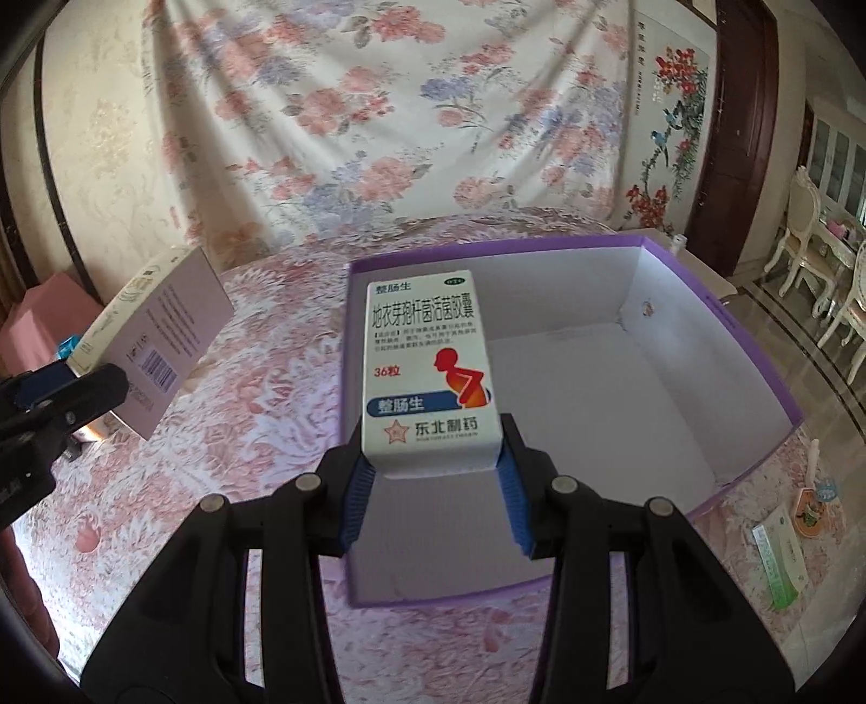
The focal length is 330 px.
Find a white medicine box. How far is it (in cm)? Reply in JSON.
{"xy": [428, 374], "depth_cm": 10.0}
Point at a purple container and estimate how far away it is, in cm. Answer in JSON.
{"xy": [713, 379], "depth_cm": 24.6}
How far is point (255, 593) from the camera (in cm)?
16.5
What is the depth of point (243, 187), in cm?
59.3
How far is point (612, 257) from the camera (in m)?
0.29
